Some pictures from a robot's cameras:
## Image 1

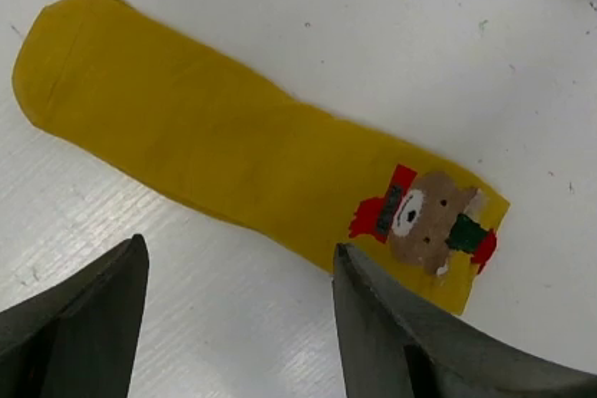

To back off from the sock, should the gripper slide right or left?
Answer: Right
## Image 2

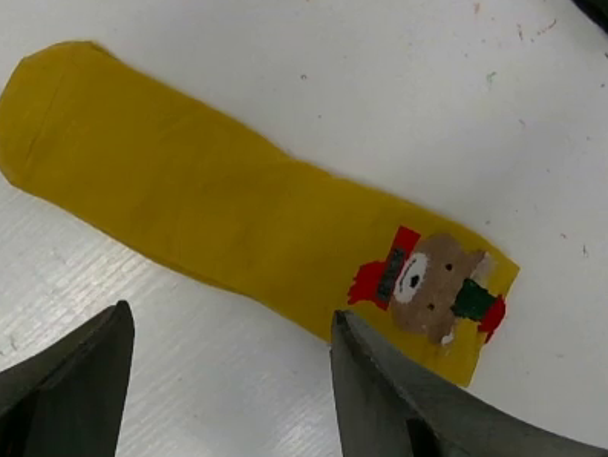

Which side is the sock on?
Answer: Left
